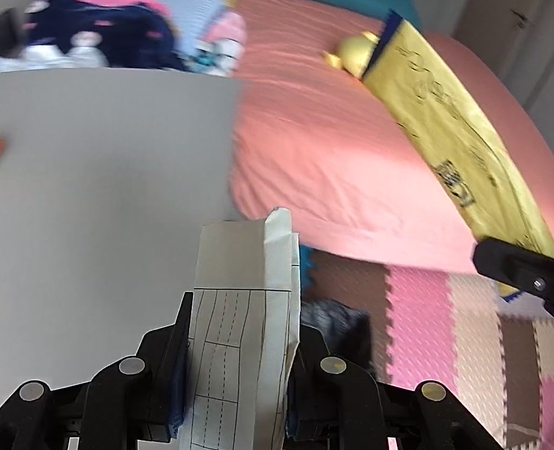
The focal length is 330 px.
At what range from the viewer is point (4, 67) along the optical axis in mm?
375

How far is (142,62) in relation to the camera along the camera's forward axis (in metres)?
0.47

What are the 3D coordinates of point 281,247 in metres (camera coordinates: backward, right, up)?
(-0.097, 0.001, -0.007)

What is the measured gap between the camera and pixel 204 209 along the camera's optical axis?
23.5 centimetres

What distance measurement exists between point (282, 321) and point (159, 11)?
24.81 inches

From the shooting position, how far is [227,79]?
34.4 centimetres

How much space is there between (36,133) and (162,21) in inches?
14.71

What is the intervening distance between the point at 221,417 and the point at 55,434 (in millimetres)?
46

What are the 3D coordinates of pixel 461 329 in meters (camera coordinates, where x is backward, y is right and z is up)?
(-1.077, 0.717, -0.387)

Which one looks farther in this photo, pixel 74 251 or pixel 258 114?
pixel 258 114

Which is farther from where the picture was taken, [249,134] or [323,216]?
[323,216]

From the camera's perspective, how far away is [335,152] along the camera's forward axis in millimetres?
795

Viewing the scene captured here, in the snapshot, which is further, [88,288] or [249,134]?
[249,134]

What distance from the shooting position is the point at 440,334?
1048mm

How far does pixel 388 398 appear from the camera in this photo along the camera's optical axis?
7.4cm

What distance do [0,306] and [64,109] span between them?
0.21 meters

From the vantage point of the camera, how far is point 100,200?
0.22m

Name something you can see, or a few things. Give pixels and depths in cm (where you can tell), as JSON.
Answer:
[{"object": "pink sheet", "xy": [339, 129], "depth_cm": 80.6}, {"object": "grey table", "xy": [45, 237], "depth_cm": 19.1}, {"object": "yellow wrapper", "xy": [452, 124]}, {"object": "yellow plush", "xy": [356, 49], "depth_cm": 95.4}]
